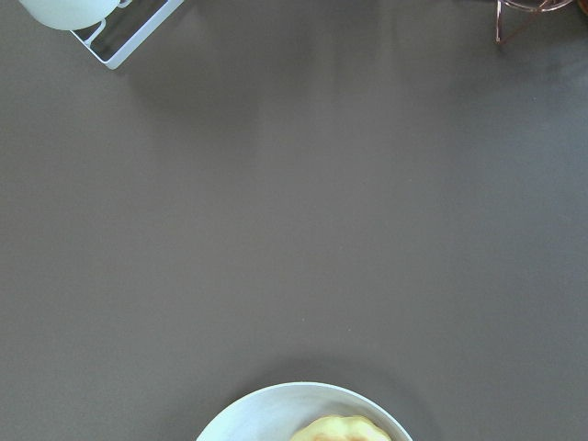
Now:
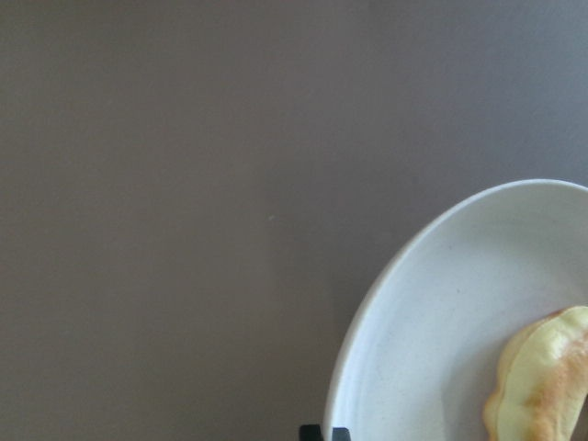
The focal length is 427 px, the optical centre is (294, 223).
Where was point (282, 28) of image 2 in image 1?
[296, 237]
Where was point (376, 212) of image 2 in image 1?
[325, 354]
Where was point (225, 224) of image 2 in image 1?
[239, 342]
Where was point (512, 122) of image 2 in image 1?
[430, 318]
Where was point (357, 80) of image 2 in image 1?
[333, 275]
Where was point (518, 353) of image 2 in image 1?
out of view
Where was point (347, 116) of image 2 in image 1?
[322, 295]
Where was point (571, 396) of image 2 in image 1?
out of view
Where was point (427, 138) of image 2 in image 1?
[369, 317]
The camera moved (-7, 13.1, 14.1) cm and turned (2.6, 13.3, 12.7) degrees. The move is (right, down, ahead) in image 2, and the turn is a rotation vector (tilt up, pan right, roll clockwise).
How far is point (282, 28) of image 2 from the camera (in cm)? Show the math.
Same point in image 1: (296, 237)
Lens distortion: small
Without the rotation = (296, 237) rotated by (-2.6, -13.3, -12.7) degrees = (201, 267)
Disparity in y = 267 − 28 = 239 px
Pixels from centre = 267 − 223 = 44 px
Depth = (focal length × move down − pixels from centre × move ahead) / disparity = (427 × 13.1 − 44 × 14.1) / 239 = (5593.7 − 620.4) / 239 = 4973.3 / 239 = 20.8 cm
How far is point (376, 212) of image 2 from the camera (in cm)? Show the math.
Same point in image 1: (325, 354)
Lens distortion: small
Without the rotation = (325, 354) rotated by (-2.6, -13.3, -12.7) degrees = (257, 377)
Disparity in y = 377 − 212 = 165 px
Pixels from centre = 377 − 223 = 154 px
Depth = (focal length × move down − pixels from centre × move ahead) / disparity = (427 × 13.1 − 154 × 14.1) / 165 = (5593.7 − 2171.4) / 165 = 3422.3 / 165 = 20.7 cm
